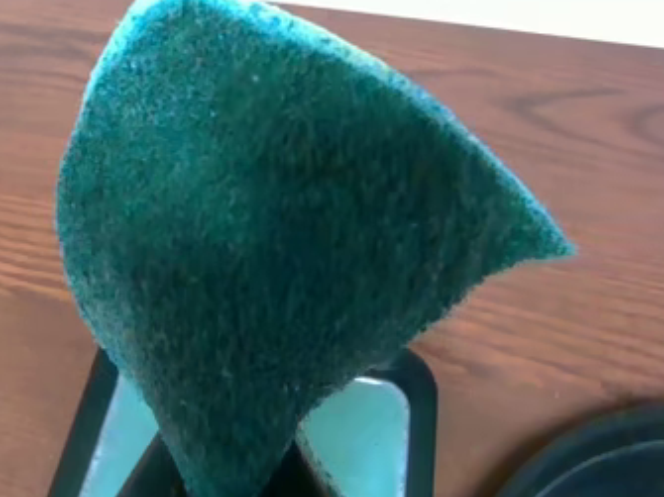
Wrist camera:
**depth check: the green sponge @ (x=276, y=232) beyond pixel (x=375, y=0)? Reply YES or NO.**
NO

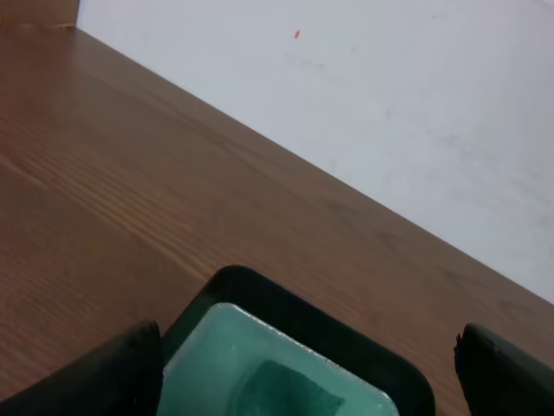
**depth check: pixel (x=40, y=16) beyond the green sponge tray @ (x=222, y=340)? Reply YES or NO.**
YES

